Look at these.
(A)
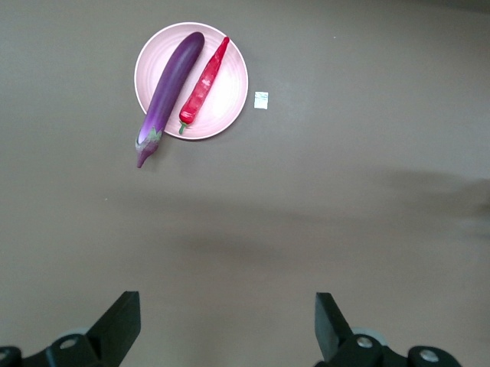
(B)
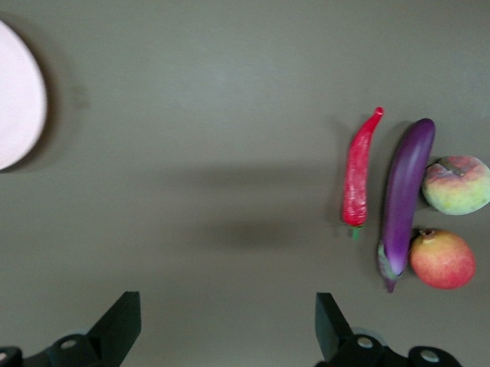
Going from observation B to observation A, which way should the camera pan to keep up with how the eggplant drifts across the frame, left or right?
Left
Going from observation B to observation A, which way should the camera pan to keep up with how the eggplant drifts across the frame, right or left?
Left
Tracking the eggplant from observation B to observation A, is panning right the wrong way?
Yes
